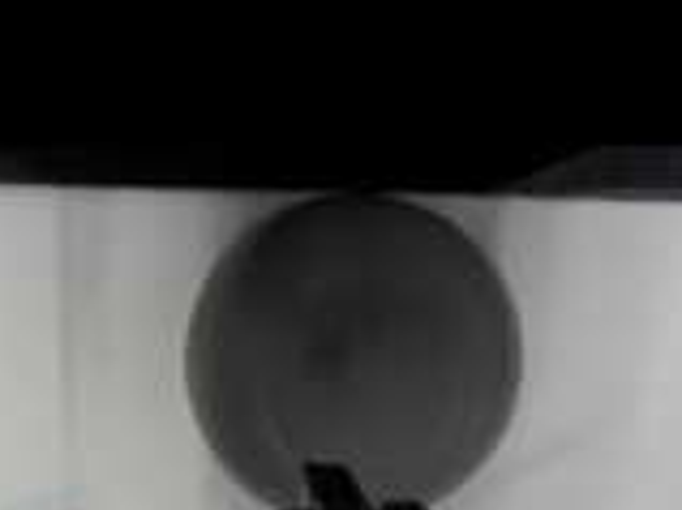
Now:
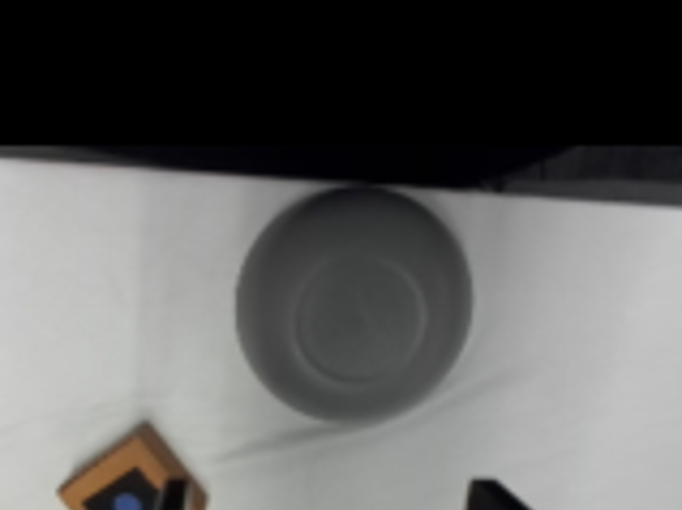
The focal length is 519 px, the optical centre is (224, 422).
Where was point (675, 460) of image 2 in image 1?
out of view
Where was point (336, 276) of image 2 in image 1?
[329, 320]
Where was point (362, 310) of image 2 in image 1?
[370, 368]
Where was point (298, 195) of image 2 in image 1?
[265, 210]
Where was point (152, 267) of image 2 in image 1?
[69, 319]
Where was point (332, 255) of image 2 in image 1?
[320, 289]
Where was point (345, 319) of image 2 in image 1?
[346, 382]
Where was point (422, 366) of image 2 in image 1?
[462, 443]
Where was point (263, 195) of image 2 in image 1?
[219, 212]
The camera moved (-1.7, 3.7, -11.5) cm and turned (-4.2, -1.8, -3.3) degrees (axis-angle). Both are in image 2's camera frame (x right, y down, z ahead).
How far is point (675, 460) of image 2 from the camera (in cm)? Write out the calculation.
Same point in image 1: out of view, so can't triangulate
Depth ≈ 40.0 cm
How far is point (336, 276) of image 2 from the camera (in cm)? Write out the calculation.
Same point in image 1: (329, 320)
Lens distortion: small
Corrected for the turn = (329, 320) rotated by (4.2, 1.8, 3.3) degrees = (355, 286)
Disparity in x = 355 - 336 = 19 px
Pixels from centre = 355 - 224 = 131 px
Depth = (focal length · move right - pixels from centre · move ahead) / disparity = (519 · (-1.7) - 131 · (-11.5)) / 19 = (-882.3 - (-1506.5)) / 19 = 624.2 / 19 = 32.9 cm
